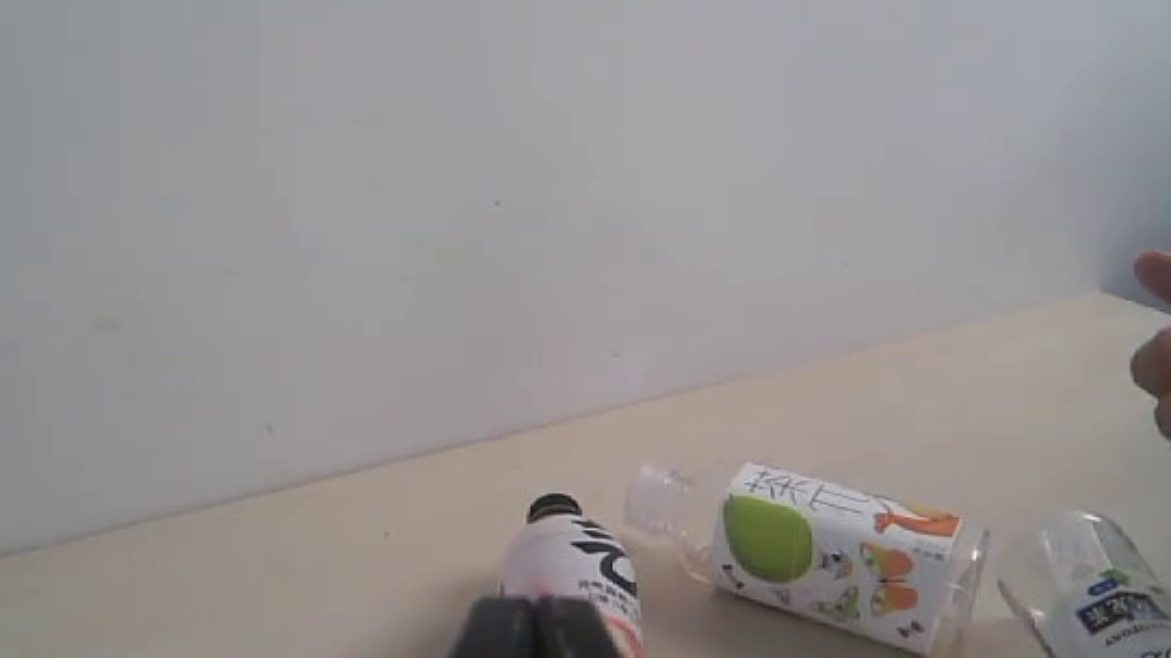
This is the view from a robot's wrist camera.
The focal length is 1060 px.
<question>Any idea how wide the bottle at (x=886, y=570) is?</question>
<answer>The width across the bottle at (x=886, y=570) works out to 6.9cm.</answer>
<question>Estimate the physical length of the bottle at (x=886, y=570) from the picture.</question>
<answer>The estimated length of the bottle at (x=886, y=570) is 18.7cm.</answer>
